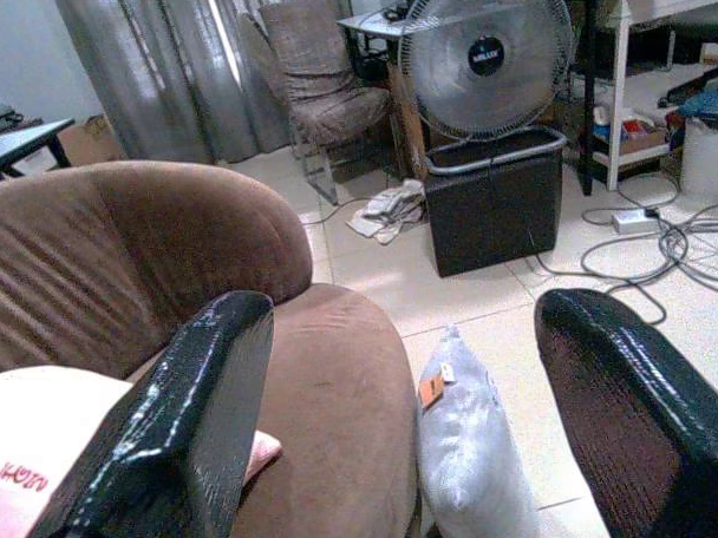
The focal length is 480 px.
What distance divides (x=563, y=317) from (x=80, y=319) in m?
0.84

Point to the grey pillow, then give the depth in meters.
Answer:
(474, 456), 0.549 meters

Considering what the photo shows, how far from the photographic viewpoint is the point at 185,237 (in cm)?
84.0

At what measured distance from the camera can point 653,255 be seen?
51.25 inches

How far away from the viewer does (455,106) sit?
1290mm

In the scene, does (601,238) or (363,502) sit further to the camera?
(601,238)

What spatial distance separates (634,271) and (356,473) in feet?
3.44

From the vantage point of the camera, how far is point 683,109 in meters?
1.40

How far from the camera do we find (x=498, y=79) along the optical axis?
4.084ft

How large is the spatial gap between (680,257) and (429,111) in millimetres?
780

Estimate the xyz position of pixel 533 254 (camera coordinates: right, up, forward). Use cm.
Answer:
(51.8, 4.3, 142.4)

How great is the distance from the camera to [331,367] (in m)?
0.69

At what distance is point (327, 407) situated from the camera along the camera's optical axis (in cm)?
63.3

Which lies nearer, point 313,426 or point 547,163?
point 313,426

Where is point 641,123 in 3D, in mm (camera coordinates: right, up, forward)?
(978, 504, 1638)

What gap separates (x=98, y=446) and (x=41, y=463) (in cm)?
45.8

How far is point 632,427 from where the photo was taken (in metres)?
0.07

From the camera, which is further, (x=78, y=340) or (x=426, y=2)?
(x=426, y=2)
